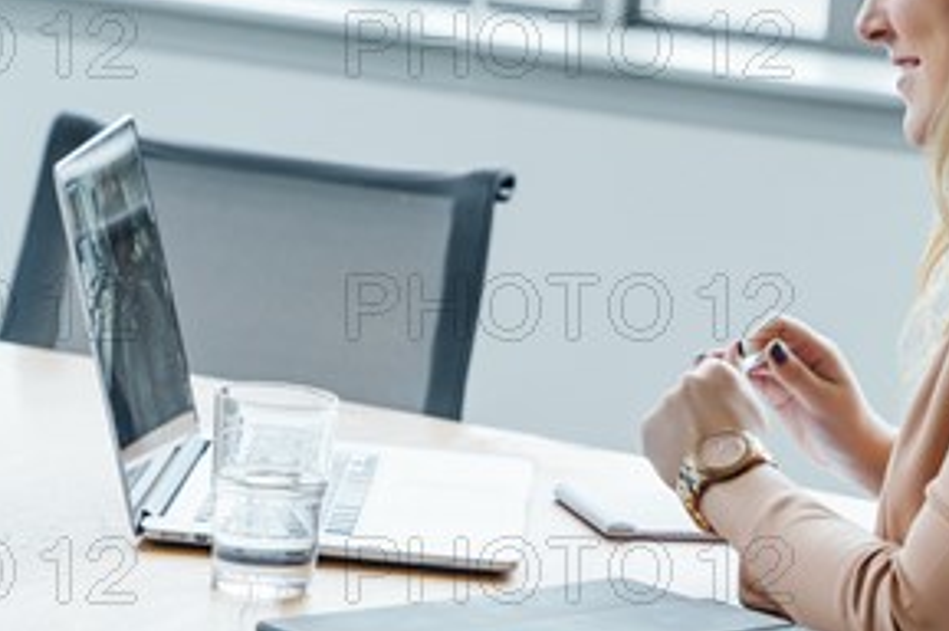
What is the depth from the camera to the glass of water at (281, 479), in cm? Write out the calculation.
Opposite edges: (276, 384), (265, 602)
Real span across the view ≈ 14.1 cm
Apparent span = sqrt((276 - 265)^2 + (602 - 384)^2) = 218 px
Focal length ≈ 2410 px
Distance = focal length * real span / apparent span = 2410 * 14.1 / 218 = 155.9 cm
